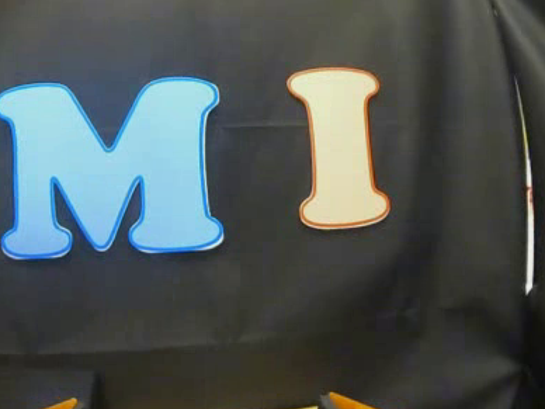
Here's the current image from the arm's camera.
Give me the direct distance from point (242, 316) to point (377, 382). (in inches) 13.2 inches
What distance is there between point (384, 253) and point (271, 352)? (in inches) 11.1 inches
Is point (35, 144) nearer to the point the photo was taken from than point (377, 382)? yes
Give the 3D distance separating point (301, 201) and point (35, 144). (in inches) 17.2 inches
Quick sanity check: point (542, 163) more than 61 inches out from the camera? no
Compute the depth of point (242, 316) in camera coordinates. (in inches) 28.3 inches
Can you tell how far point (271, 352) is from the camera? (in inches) 29.0 inches
